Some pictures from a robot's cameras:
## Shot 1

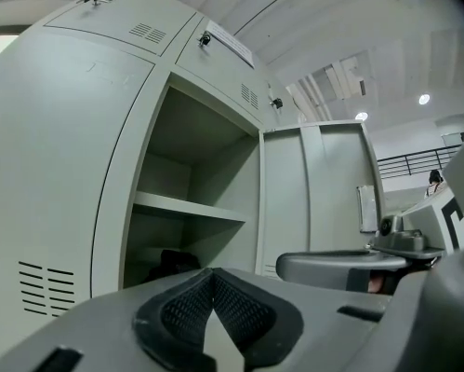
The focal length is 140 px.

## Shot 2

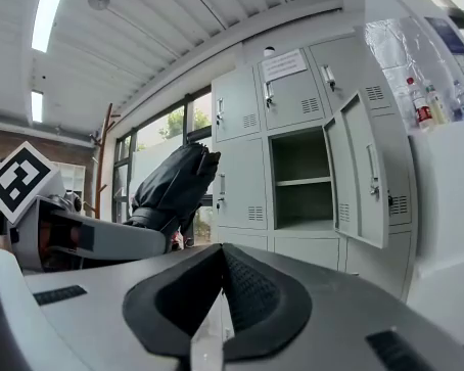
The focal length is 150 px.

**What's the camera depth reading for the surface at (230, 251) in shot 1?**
0.343 m.

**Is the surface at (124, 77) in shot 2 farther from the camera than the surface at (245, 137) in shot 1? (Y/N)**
Y.

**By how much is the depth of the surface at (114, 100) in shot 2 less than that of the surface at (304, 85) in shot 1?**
1.521 m.

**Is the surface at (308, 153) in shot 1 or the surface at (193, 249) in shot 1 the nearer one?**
The surface at (308, 153) in shot 1.

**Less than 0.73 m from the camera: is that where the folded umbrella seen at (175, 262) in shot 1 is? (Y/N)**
Y.

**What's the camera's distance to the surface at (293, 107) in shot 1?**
0.669 m.

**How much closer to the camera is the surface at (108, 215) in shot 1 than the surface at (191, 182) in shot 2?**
0.069 m.

